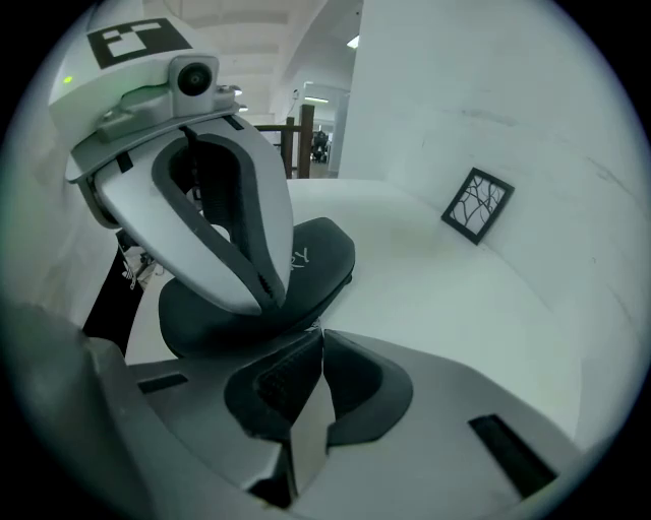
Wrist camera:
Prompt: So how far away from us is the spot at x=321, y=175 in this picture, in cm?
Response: Somewhere near 368.8cm.

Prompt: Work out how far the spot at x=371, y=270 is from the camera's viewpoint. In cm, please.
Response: The depth is 17.5cm.

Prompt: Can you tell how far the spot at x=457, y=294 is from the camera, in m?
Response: It's about 0.153m away.

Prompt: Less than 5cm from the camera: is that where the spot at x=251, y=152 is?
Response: nope

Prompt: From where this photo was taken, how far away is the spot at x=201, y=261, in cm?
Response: That's 5.5cm.

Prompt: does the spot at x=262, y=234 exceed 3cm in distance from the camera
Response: yep

